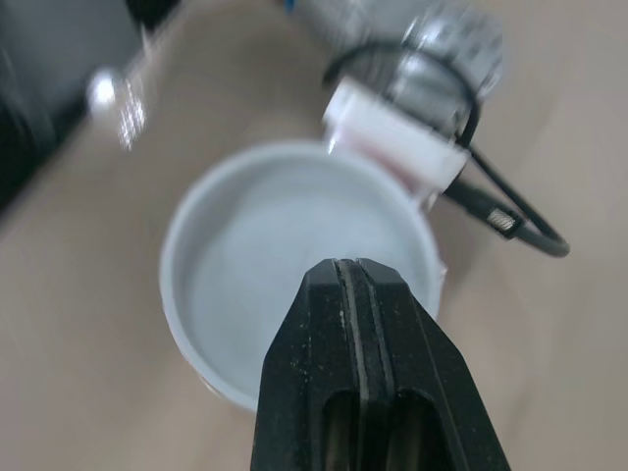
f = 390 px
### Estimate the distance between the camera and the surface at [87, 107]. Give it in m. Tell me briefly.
It's 0.247 metres away.

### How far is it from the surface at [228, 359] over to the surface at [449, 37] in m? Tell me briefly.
It comes to 0.171 metres.

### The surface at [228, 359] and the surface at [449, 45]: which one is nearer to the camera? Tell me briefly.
The surface at [228, 359] is the nearer one.

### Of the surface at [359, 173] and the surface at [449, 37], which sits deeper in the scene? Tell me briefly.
The surface at [449, 37] is farther.

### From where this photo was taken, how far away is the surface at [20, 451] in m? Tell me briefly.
The camera is 0.192 metres from the surface at [20, 451].

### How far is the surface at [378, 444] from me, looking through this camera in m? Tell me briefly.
About 0.059 metres.

